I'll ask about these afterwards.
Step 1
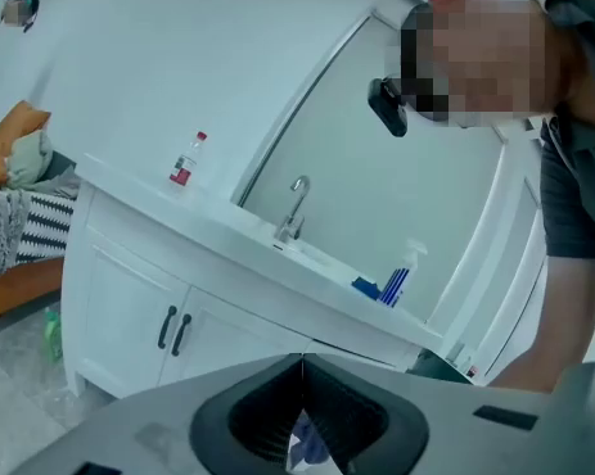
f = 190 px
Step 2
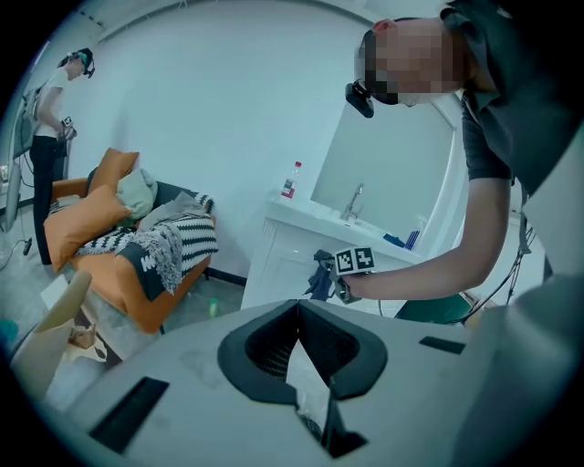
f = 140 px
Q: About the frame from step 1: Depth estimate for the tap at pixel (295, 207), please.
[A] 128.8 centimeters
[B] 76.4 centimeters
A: B
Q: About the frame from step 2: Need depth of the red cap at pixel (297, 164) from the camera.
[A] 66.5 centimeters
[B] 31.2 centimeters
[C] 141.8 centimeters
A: A
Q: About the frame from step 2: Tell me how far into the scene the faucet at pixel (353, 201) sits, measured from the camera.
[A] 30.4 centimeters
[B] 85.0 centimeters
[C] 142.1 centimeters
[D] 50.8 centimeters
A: B
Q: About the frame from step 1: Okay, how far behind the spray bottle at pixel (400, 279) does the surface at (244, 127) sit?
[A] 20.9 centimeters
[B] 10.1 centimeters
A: A
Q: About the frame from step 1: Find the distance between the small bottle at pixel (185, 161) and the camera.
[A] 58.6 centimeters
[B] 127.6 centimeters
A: A
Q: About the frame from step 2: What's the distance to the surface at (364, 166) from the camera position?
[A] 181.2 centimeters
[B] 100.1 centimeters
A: B
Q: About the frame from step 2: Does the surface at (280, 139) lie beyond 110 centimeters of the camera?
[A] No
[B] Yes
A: A
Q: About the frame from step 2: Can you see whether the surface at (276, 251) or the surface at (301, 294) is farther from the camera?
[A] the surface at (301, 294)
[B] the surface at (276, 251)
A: A
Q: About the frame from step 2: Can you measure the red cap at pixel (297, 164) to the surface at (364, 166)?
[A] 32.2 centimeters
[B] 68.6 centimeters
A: B
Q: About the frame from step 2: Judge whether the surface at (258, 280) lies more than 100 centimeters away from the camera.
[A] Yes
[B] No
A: B
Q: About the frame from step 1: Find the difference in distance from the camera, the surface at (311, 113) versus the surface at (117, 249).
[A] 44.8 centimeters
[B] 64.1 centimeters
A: B
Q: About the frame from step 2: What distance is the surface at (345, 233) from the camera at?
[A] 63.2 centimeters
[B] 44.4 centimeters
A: B
